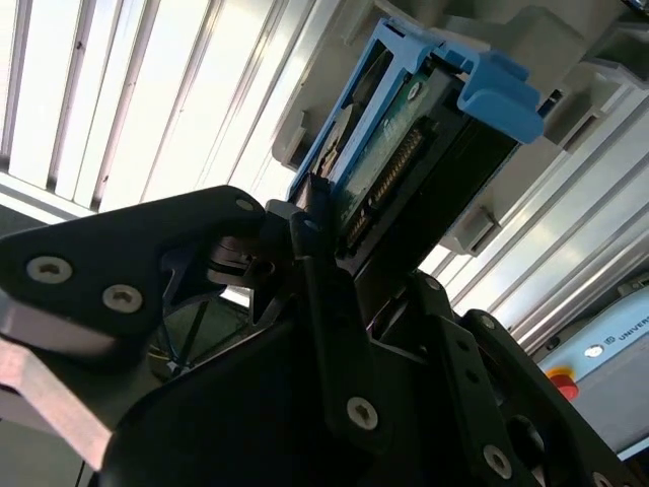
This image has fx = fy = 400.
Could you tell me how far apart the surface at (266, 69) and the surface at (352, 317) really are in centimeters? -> 27.0 centimetres
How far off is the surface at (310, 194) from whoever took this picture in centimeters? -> 14.7 centimetres
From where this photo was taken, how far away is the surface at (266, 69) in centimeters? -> 30.7 centimetres
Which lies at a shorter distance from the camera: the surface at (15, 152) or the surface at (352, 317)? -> the surface at (352, 317)
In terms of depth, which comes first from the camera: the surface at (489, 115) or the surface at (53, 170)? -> the surface at (489, 115)
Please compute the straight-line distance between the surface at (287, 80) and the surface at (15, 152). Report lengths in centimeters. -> 24.8 centimetres
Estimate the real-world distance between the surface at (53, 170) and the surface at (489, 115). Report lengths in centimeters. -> 38.6 centimetres
